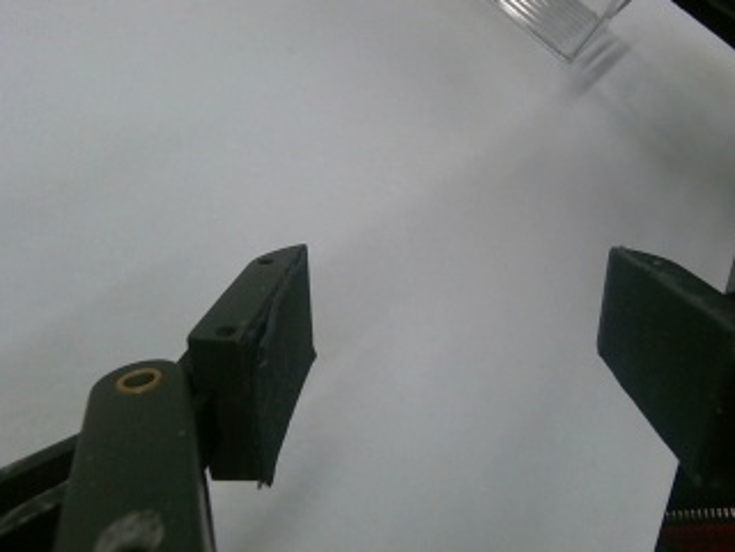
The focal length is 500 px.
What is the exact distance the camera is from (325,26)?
0.852 ft

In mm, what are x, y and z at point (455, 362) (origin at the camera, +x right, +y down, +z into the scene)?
(34, 33, 186)

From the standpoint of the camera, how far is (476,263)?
0.700ft

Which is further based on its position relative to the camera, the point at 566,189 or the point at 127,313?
the point at 566,189

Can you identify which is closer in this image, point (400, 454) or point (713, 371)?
point (713, 371)

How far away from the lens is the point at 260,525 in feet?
0.462

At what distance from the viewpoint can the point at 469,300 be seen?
0.202 metres

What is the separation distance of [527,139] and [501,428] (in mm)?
164

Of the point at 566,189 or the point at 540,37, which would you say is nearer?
the point at 566,189

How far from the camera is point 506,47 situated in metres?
0.310

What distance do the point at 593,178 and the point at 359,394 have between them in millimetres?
192

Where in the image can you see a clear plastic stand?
[563, 21]

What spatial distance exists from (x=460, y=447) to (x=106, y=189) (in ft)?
0.492

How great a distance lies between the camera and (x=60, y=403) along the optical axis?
0.142 metres

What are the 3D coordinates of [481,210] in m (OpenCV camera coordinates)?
(0.053, -0.031, 0.230)

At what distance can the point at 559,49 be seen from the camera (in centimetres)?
32.9

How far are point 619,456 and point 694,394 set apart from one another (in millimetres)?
132

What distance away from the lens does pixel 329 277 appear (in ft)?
0.615
